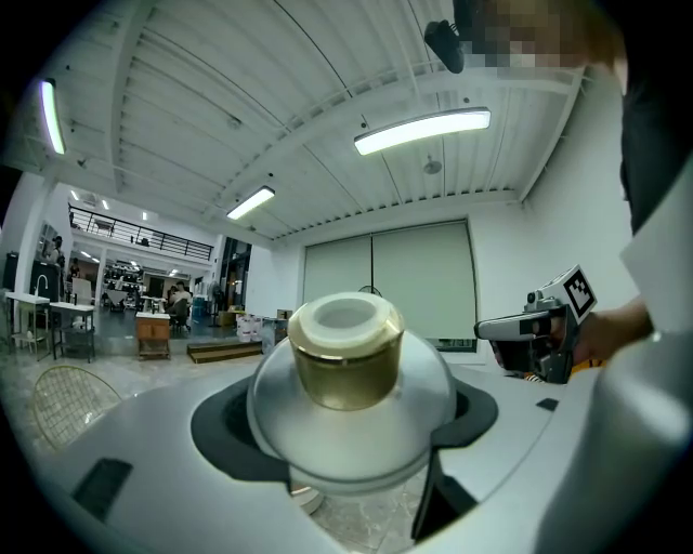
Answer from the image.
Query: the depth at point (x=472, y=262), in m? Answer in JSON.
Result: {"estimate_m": 2.313}
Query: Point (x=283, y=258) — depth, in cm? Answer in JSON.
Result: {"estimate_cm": 418.6}
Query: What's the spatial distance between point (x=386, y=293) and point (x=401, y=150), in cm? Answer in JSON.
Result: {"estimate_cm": 225.8}
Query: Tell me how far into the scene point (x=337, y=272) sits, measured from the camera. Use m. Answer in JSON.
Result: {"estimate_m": 3.558}
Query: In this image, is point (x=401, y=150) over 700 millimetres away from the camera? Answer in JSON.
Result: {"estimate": true}
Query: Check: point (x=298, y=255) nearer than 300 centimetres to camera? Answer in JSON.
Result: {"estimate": false}
